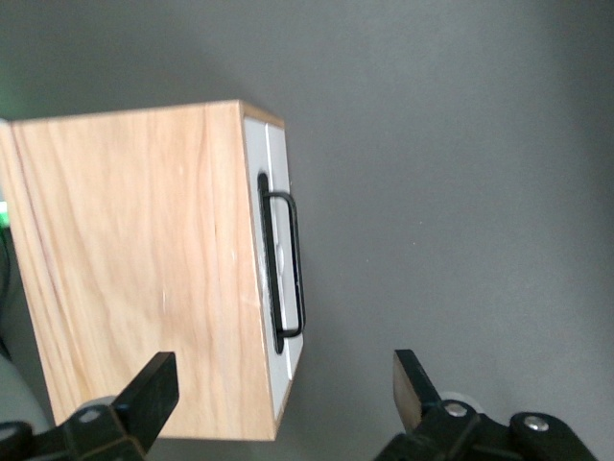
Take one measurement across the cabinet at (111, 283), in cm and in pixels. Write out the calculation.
Real size ≈ 26.0 cm
Edges: (24, 292), (265, 269)
Size in the image = √((265 − 24)² + (292 − 269)²) = 242 px
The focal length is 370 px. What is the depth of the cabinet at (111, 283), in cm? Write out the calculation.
Depth = focal length × real size ÷ size in the image = 370 × 26.0 ÷ 242 = 39.8 cm
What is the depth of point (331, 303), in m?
0.58
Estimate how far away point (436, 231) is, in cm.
53.6
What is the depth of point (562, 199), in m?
0.51
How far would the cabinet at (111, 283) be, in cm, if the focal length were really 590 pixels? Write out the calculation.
Depth = focal length × real size ÷ size in the image = 590 × 26.0 ÷ 242 = 63.4 cm
